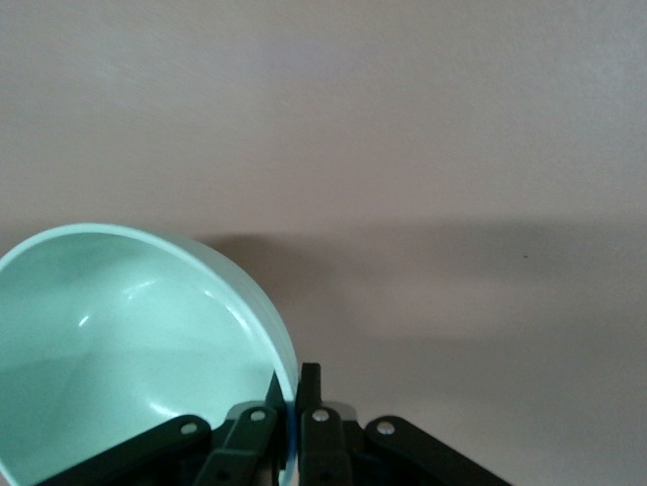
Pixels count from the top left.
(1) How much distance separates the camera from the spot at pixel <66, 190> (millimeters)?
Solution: Around 212 millimeters.
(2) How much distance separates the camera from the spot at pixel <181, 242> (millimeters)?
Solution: Around 137 millimeters.
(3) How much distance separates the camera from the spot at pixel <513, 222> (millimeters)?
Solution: Around 205 millimeters.
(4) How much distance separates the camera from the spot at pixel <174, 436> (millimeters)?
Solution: Around 105 millimeters.
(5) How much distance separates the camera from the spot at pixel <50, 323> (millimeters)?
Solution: Around 161 millimeters.
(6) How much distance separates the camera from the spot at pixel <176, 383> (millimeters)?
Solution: Around 189 millimeters.
